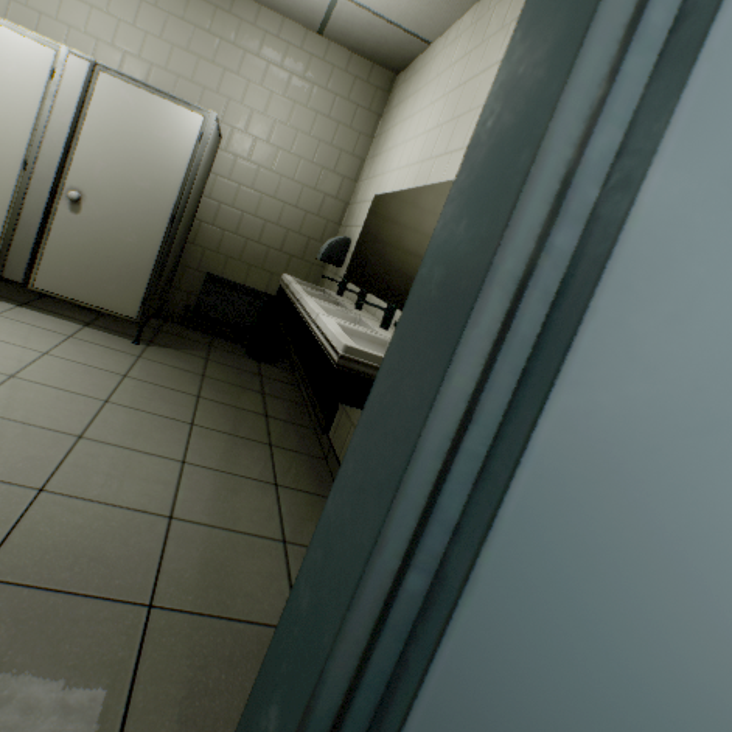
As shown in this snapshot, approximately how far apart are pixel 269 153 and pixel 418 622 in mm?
5179

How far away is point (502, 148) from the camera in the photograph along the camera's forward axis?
58 centimetres

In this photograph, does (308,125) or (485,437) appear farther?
(308,125)

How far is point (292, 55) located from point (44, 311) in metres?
3.40

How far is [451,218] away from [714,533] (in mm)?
462

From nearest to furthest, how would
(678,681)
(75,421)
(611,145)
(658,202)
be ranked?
(658,202) → (611,145) → (678,681) → (75,421)

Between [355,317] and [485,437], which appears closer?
[485,437]

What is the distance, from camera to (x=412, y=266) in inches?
117

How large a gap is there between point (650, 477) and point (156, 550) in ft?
6.02

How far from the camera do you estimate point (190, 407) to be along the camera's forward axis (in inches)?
128

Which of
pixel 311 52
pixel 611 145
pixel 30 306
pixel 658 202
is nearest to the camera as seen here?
pixel 658 202

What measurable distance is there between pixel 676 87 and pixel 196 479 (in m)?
2.46

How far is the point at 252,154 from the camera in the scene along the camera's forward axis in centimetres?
494

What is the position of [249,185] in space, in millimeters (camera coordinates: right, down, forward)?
(-1222, -1897, 5022)

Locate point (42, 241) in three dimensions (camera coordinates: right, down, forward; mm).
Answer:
(-2485, -963, 3682)

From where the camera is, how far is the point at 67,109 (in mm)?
3473

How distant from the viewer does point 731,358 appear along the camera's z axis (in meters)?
0.50

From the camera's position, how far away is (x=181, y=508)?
7.21 feet

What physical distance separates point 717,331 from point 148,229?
409 cm

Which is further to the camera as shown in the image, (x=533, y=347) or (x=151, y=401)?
(x=151, y=401)

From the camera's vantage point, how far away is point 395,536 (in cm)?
59

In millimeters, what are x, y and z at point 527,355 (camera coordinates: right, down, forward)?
(169, -14, 526)

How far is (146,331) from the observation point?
4517mm
